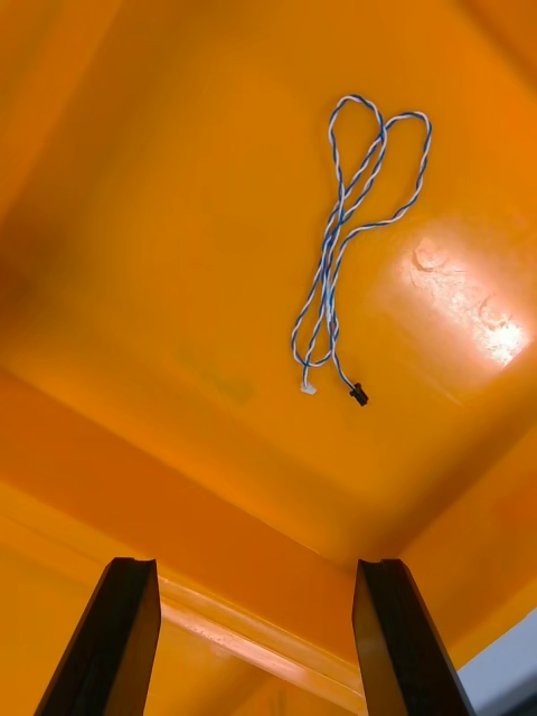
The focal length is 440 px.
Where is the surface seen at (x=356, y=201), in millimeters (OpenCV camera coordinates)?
(47, -76, 214)

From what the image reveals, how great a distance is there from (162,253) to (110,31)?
0.308 feet

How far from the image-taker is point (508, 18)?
0.189 m

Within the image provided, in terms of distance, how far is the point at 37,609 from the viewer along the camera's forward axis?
0.296 meters

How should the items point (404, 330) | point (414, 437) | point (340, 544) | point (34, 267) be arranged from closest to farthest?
1. point (34, 267)
2. point (404, 330)
3. point (414, 437)
4. point (340, 544)

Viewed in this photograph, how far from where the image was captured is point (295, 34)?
18.8 cm

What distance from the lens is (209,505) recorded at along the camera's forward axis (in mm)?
259

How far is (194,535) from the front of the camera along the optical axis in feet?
0.763

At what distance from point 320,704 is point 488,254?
0.299m

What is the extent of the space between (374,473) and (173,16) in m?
0.256

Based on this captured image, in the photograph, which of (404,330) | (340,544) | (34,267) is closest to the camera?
(34,267)

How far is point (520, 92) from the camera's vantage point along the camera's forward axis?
20.0 centimetres

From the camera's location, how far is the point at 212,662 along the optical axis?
32.4 cm

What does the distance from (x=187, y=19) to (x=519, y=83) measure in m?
0.151

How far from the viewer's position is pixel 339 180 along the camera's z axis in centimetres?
20.6

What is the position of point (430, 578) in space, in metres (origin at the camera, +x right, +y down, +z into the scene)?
(0.105, 0.136, 0.269)

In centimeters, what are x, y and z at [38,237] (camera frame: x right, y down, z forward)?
(-10.7, -5.8, 21.2)

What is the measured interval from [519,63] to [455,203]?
6.3 centimetres

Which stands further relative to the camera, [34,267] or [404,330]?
[404,330]

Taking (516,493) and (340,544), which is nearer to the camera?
(516,493)

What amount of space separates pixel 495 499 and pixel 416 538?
5.7cm

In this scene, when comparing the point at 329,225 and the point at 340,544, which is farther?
the point at 340,544

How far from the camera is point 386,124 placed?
0.202m
